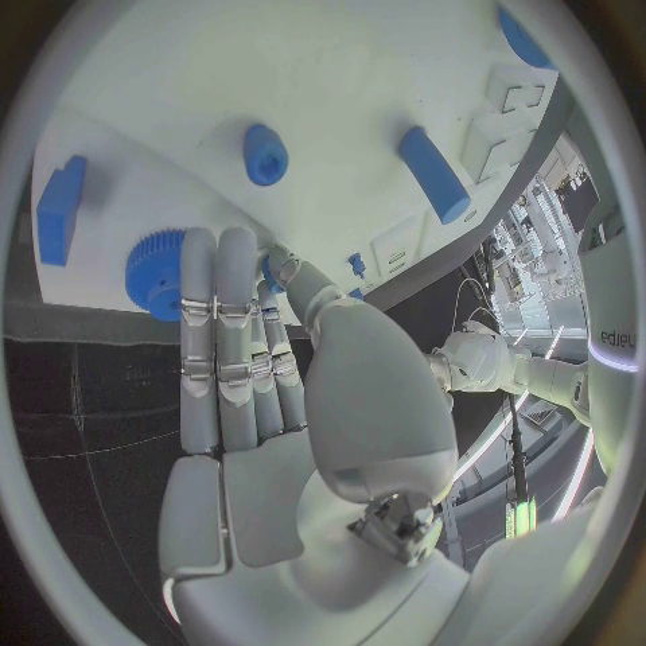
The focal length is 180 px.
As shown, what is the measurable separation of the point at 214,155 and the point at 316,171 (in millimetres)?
44

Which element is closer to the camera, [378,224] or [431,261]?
[378,224]

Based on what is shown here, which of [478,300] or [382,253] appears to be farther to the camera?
[478,300]

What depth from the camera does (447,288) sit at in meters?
0.650

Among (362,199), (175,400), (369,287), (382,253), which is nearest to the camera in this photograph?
(362,199)

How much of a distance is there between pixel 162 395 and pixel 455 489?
3.402m

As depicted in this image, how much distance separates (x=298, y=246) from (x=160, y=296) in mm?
92

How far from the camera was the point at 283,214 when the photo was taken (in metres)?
0.087

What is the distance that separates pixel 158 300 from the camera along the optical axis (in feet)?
0.264

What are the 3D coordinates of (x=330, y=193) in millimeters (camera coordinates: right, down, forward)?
(7, -55, 87)

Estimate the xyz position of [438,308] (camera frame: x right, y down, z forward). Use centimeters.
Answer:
(51.6, -4.8, 67.3)

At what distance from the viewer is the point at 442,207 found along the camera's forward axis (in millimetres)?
60

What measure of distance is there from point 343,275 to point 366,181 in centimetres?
13.6

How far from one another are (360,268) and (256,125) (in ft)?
0.507

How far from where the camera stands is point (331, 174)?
0.076 meters

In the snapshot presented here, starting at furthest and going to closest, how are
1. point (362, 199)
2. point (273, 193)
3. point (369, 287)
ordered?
point (369, 287)
point (362, 199)
point (273, 193)

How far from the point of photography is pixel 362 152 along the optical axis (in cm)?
6.9

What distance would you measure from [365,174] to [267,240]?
70 mm

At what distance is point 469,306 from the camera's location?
616 mm

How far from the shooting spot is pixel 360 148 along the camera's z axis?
0.218 feet

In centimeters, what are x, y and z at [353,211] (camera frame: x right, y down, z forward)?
(2.5, -6.0, 11.3)

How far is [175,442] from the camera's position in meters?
0.511

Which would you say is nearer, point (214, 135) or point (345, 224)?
point (214, 135)
